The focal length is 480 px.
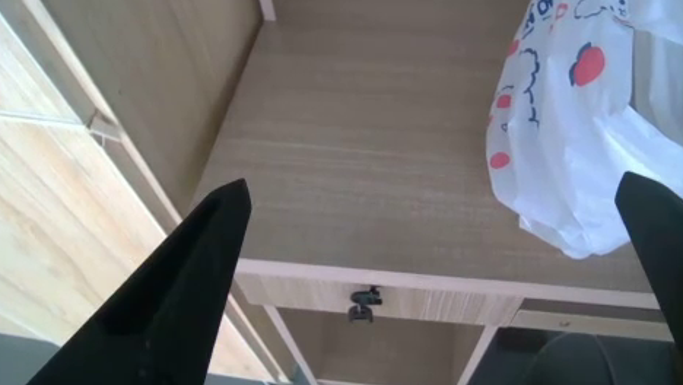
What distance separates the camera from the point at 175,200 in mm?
491

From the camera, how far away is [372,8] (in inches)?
24.82

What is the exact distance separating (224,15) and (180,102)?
121mm

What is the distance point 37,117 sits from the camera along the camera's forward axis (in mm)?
380

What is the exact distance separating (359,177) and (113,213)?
24.2 cm

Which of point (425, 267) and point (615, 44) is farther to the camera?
point (425, 267)

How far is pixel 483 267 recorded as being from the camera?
403 millimetres

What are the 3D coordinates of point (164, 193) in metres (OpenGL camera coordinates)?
(-0.166, -0.002, -0.471)

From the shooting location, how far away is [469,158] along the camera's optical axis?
47.5cm

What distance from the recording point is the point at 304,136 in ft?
1.658

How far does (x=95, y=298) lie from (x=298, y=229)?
0.457 metres

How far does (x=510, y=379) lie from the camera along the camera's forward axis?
1012 mm

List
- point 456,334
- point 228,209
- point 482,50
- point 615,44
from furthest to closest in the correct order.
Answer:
1. point 456,334
2. point 482,50
3. point 615,44
4. point 228,209

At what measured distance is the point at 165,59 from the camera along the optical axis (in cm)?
44.7

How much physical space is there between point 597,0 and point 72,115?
0.382 m

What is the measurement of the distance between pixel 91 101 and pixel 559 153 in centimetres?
34.2

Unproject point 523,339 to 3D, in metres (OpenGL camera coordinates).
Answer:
(0.420, -0.340, -1.068)

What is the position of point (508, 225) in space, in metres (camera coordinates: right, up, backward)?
(0.152, -0.030, -0.427)

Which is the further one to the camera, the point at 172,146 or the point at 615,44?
the point at 172,146

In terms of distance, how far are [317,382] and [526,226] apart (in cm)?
66.4

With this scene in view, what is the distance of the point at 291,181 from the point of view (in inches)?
18.60

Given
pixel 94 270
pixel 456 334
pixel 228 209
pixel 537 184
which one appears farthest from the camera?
pixel 456 334

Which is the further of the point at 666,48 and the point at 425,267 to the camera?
the point at 666,48
